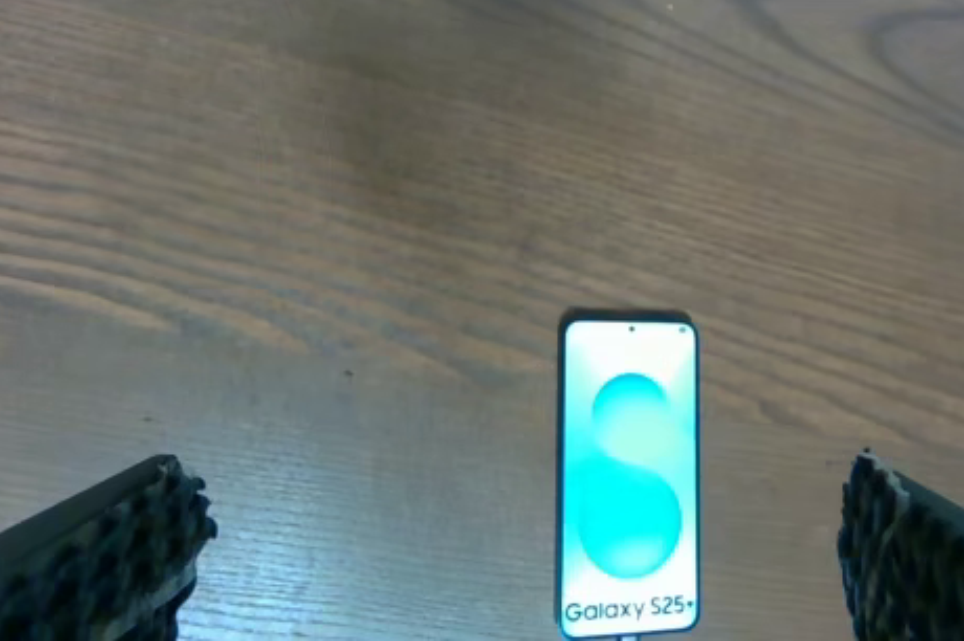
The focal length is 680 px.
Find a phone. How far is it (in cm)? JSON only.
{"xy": [629, 350], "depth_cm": 35.4}
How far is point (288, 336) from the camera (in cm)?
32.3
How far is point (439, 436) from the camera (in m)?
0.334
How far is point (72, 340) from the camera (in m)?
0.300
